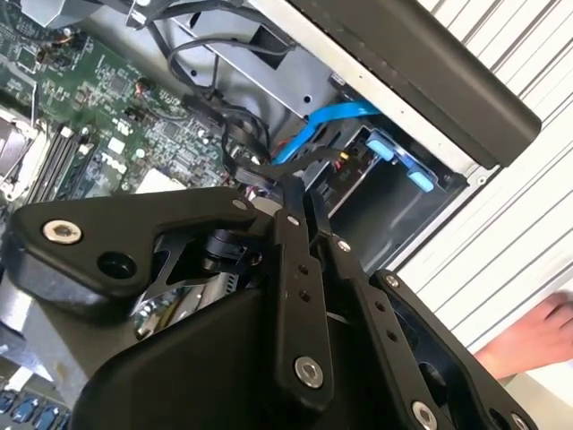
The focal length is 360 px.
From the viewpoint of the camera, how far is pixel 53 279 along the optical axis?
0.210 ft

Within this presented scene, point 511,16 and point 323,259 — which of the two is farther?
point 511,16

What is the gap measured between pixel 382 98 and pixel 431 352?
0.126m

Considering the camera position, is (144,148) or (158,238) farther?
(144,148)

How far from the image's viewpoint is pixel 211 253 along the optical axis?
10.8 cm

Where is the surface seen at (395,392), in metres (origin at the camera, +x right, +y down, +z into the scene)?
(0.021, 0.035, 0.069)

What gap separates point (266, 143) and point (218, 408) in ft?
1.003

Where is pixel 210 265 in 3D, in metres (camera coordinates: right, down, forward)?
(-0.023, 0.016, 0.108)

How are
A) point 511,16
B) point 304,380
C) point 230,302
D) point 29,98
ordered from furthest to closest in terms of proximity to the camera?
point 29,98 > point 511,16 > point 230,302 > point 304,380

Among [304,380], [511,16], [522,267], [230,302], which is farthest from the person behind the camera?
[522,267]

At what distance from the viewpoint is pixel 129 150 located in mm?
345

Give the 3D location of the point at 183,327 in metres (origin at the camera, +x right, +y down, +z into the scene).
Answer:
(-0.021, 0.023, 0.072)

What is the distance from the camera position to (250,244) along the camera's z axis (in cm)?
11.1

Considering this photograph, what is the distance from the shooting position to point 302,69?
239mm

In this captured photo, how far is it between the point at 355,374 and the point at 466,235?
0.364 m

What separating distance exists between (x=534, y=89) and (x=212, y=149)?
0.306 m

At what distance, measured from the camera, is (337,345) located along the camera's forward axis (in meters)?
0.085

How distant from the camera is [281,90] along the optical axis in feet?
0.806

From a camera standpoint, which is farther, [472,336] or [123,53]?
[472,336]

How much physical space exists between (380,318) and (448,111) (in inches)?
5.28

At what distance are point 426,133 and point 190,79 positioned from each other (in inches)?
8.87

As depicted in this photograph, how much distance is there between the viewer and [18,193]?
0.365 meters

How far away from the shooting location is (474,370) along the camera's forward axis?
90 mm
